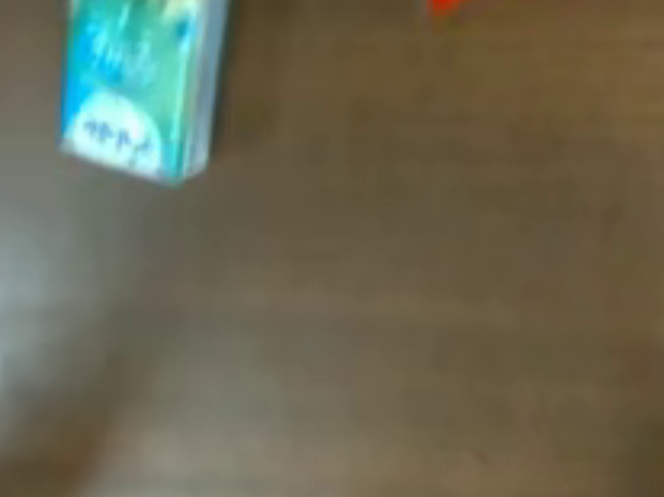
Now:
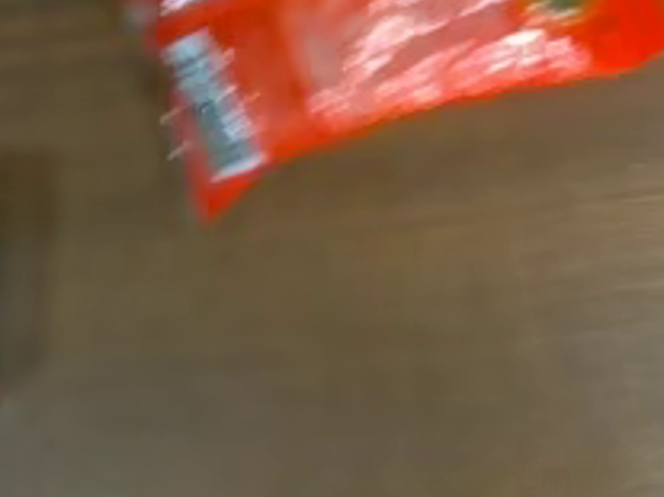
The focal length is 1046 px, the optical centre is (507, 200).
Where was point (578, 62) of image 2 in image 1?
out of view
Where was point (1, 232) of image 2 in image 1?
out of view
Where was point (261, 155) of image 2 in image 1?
out of view
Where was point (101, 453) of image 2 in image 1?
[308, 219]
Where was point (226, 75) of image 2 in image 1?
out of view
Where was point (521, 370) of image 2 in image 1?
out of view
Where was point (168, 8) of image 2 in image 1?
out of view
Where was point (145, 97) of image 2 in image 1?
out of view
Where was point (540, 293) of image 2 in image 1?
out of view
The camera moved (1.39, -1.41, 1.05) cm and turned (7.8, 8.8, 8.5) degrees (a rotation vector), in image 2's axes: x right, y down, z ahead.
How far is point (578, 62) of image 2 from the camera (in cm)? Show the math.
Same point in image 1: out of view, so can't triangulate
Estimated depth ≈ 32.4 cm
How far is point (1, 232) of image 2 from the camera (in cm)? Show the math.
Same point in image 1: out of view, so can't triangulate
Estimated depth ≈ 35.9 cm
